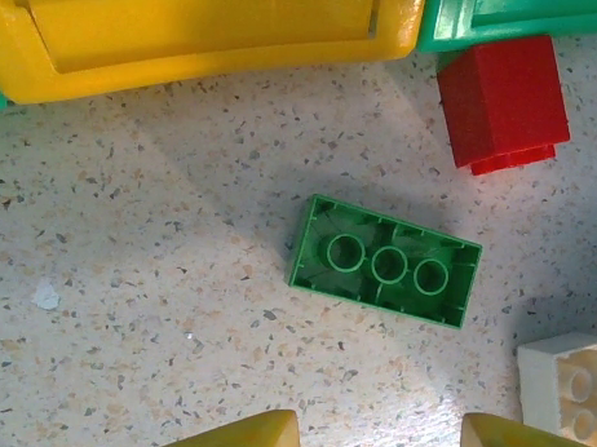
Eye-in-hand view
For someone facing the lens head-on, which arm, left or right, could reach the red lego located at x=503, y=101 without crossing their body?
left
Suppose a haze effect is added that grows stronger toward the bottom of the picture; which of the red lego located at x=503, y=101 or the green lego located at x=365, y=256 looks hazier?
the green lego
Pushing the red lego located at x=503, y=101 leftward: does that bring it nearer the image centre?
yes
